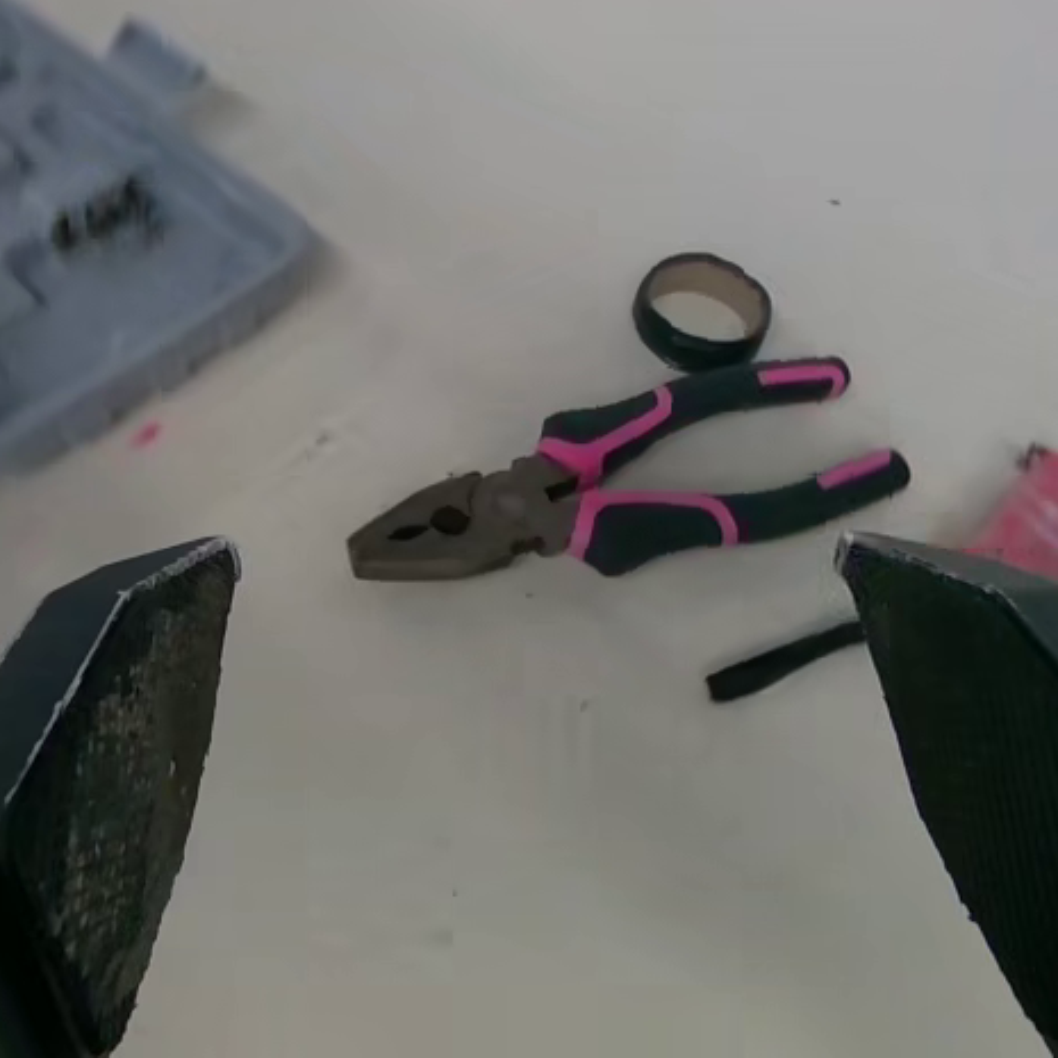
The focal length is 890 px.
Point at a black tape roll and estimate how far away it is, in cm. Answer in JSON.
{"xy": [704, 274], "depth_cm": 29.4}
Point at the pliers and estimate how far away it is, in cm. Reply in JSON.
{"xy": [465, 524], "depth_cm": 23.1}
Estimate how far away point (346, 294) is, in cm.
28.9
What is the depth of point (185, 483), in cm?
25.0
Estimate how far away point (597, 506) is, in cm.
23.1
